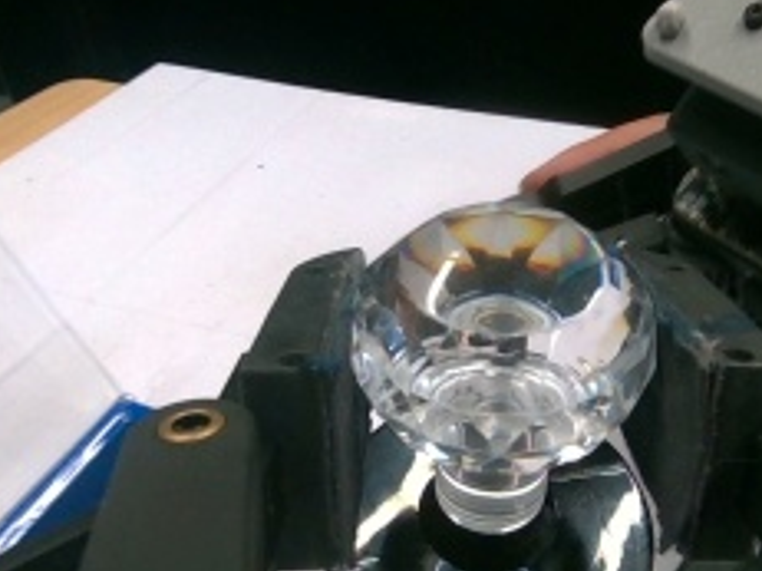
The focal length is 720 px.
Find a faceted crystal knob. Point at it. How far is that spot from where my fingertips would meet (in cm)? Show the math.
Where the fingertips would meet: at (484, 326), depth: about 10.8 cm
Faceted crystal knob: at (503, 311), depth: about 8.1 cm
Ahead = object depth - fingertip depth = 8.1 - 10.8 = -2.7 cm
Right of the fingertips: about 0.1 cm
Down from the fingertips: about 0.0 cm
Distance = sqrt(ahead^2 + right^2 + down^2) = sqrt((-2.7)^2 + 0.1^2 + 0.0^2) = 2.7 cm
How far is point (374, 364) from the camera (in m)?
0.08
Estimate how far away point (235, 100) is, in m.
0.54
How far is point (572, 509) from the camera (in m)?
0.11
